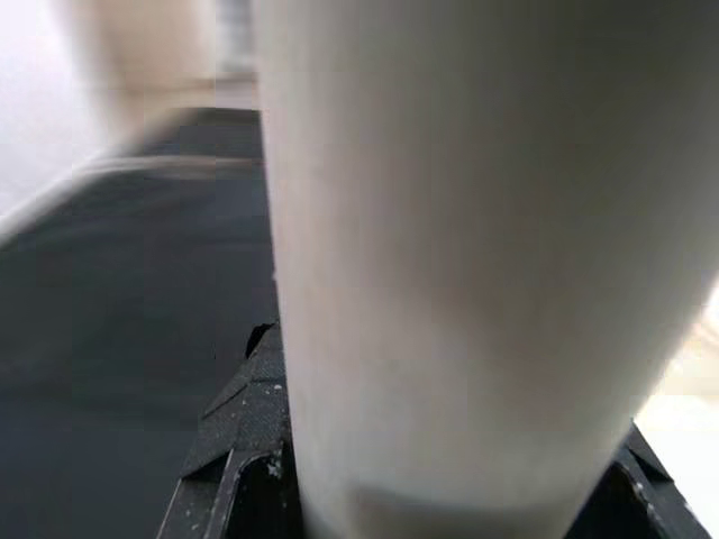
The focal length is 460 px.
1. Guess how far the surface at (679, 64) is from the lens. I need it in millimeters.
37 mm
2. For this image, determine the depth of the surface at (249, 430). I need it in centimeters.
6.0 cm
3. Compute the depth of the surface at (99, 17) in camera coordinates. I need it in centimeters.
80.1 cm
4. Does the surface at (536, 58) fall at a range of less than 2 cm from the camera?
no
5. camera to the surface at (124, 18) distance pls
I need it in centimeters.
80.6 cm
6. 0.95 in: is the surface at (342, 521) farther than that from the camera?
yes
